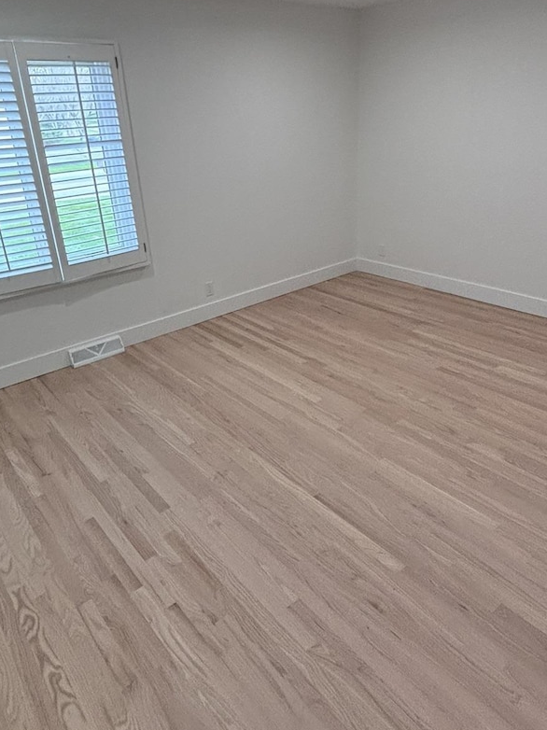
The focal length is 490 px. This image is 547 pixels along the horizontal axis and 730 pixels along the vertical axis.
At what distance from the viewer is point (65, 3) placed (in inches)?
109

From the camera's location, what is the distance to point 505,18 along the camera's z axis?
10.8ft

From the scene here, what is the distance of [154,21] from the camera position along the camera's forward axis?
3.10 metres

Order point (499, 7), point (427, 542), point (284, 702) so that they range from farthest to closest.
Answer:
point (499, 7), point (427, 542), point (284, 702)

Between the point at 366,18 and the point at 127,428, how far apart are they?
4.07m

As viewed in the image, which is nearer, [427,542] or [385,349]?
[427,542]

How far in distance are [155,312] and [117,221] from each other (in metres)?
0.77

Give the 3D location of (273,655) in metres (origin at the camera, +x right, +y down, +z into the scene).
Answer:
(0.00, 0.90, 1.65)

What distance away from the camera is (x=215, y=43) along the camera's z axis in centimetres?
341

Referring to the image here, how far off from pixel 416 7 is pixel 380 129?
38.6 inches

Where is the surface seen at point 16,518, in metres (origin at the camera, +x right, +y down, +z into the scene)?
(-1.11, 0.64, 2.22)

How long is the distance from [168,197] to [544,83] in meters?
2.82

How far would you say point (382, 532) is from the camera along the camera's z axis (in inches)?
80.8

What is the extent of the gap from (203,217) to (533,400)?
2673 mm

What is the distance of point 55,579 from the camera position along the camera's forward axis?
1.94 m

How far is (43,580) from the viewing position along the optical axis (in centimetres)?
195

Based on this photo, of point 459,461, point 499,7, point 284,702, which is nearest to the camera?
point 284,702

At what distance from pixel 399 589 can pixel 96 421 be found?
185cm

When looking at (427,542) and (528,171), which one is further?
(528,171)

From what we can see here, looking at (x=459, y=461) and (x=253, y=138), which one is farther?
(x=253, y=138)

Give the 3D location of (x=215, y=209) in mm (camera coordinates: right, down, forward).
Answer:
(-468, -1292, 3878)

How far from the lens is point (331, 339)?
370 centimetres

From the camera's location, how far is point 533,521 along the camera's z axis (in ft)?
6.76
